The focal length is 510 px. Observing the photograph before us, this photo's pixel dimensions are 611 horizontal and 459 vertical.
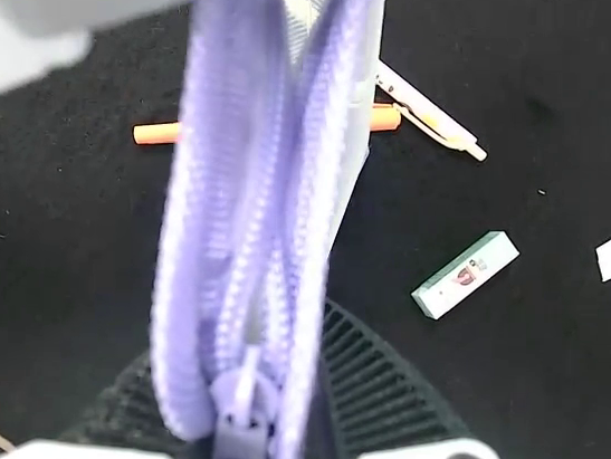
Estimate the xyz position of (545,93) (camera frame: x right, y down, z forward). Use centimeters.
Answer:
(14.0, -8.0, 29.6)

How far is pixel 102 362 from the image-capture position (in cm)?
27.5

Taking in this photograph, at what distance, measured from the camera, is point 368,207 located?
0.937 ft

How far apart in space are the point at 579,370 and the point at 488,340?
5.8 centimetres

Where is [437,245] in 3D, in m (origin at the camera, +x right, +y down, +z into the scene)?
(0.075, 0.009, 0.289)

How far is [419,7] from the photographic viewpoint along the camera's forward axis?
0.29 metres

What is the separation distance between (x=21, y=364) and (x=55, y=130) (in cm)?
12.6

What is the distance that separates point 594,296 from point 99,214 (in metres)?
0.29

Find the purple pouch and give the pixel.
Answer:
[255,189]

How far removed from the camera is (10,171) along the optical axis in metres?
0.27

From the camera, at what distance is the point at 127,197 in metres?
0.28

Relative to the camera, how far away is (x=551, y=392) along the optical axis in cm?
29.6

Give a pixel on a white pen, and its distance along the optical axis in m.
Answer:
[428, 112], 0.281 m

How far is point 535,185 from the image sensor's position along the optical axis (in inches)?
11.60

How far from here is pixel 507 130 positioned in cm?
29.3

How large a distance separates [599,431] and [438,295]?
0.431 feet

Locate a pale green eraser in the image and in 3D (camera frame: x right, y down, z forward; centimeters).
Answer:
(466,275), at (8.9, 2.5, 28.0)
